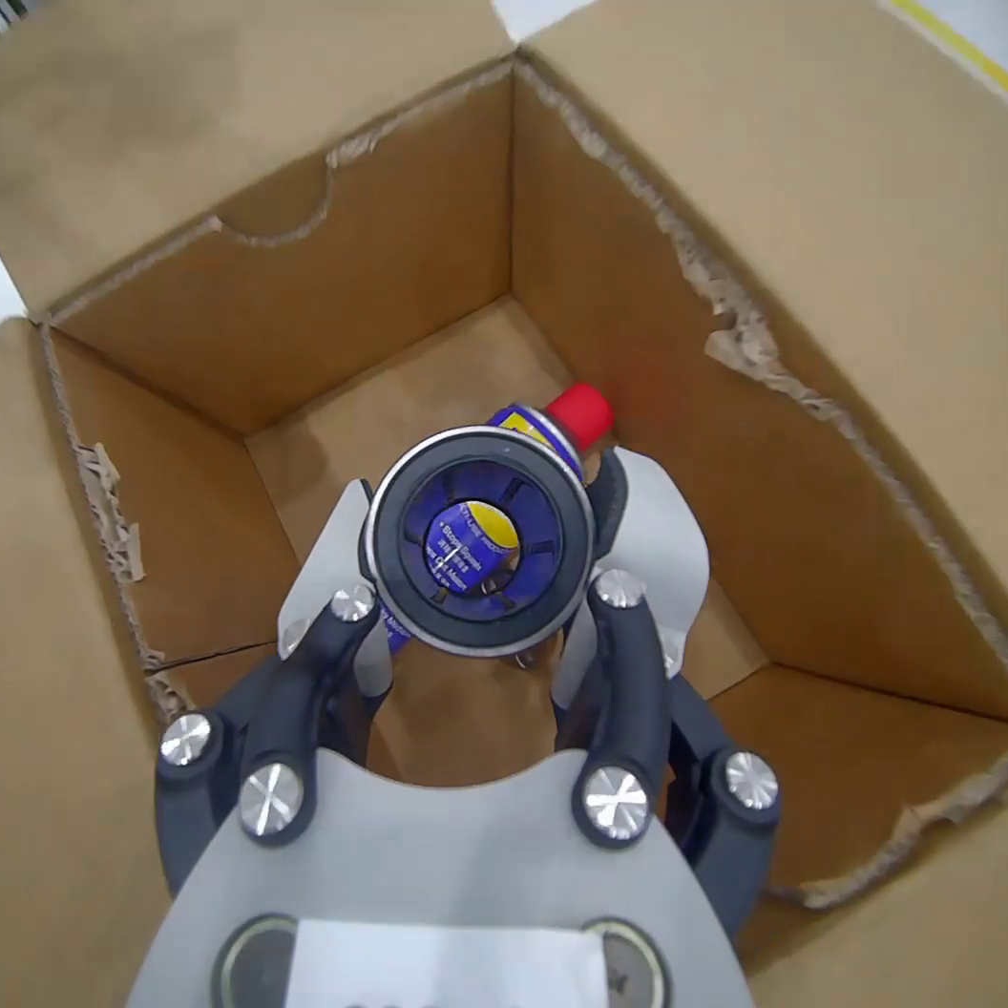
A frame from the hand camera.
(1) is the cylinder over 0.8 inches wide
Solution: Yes.
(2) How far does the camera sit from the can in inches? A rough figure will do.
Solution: 10 inches.
